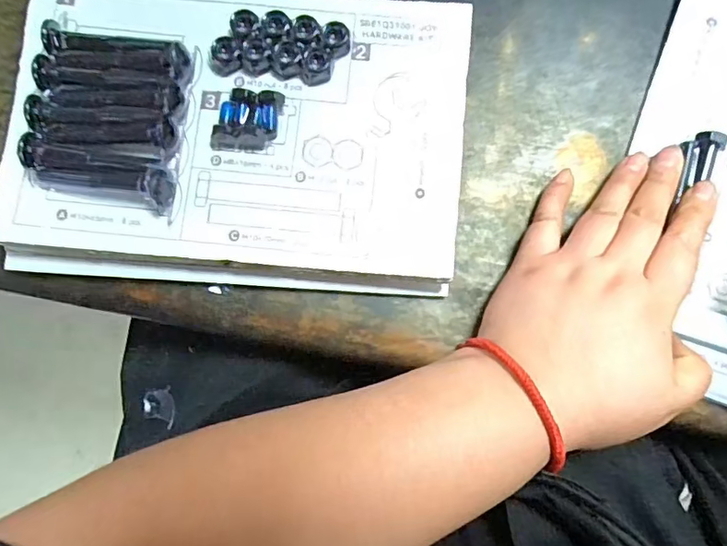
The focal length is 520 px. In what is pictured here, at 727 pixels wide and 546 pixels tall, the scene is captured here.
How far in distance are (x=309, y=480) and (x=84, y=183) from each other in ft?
0.63

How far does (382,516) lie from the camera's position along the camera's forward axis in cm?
20.3

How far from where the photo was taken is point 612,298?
0.795 ft

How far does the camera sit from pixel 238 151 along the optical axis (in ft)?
0.92

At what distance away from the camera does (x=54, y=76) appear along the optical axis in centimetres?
27.6

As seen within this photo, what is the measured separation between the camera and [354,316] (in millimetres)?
290

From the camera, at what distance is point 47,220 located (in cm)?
27.9

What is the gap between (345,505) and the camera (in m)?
0.20

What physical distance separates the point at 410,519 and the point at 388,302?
0.382 ft

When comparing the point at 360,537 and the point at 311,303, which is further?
the point at 311,303

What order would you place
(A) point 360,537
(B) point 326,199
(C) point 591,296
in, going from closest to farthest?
(A) point 360,537 → (C) point 591,296 → (B) point 326,199

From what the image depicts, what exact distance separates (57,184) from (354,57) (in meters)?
0.17

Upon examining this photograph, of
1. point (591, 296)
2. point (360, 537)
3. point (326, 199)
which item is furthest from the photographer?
point (326, 199)

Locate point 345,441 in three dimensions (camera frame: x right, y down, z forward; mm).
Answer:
(-7, 68, 213)

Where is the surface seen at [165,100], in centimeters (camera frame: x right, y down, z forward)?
(-10.0, -8.7, 27.0)

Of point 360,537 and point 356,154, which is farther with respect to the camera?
point 356,154

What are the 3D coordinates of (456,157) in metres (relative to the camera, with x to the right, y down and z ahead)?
(0.050, -0.061, 0.276)

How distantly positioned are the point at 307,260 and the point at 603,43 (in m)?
0.21

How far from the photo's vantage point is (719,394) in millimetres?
269

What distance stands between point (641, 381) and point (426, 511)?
0.11m

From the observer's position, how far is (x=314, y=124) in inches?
11.09

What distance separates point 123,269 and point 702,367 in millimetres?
300

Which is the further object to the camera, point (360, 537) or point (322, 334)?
point (322, 334)
